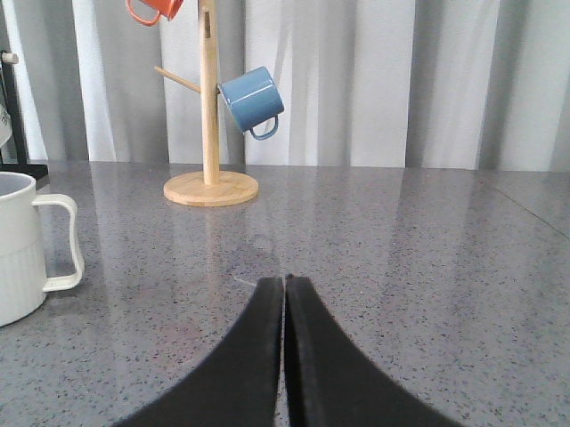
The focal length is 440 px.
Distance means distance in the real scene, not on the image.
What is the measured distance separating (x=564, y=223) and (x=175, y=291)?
0.472m

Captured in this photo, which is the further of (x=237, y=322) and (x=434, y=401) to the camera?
(x=434, y=401)

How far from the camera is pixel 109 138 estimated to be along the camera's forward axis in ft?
2.460

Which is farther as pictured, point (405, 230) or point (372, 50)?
point (372, 50)

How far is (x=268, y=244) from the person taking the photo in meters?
0.461

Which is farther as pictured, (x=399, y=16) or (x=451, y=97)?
(x=451, y=97)

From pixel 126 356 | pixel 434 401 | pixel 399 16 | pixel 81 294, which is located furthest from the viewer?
pixel 399 16

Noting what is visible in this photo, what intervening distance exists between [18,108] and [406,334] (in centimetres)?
58.7

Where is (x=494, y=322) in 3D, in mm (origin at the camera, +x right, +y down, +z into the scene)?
(163, 92, 340)

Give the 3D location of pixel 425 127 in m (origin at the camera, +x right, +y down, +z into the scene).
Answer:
(0.247, -0.130, 0.760)

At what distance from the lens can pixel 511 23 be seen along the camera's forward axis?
0.697 metres

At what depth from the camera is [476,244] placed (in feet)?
1.564

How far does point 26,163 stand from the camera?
2.130 ft

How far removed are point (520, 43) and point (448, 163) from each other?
0.707ft

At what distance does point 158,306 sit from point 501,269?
319 mm

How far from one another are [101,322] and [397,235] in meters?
0.316

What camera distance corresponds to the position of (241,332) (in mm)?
84

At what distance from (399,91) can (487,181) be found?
0.661ft

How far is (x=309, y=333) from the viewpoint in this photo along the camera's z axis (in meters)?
0.084

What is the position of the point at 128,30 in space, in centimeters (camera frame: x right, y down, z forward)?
(-24.7, -27.7, 71.0)

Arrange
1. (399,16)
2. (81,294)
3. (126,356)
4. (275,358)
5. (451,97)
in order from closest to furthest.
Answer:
(275,358)
(126,356)
(81,294)
(399,16)
(451,97)

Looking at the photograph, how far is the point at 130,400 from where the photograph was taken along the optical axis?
0.256 m

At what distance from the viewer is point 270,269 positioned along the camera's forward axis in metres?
0.411
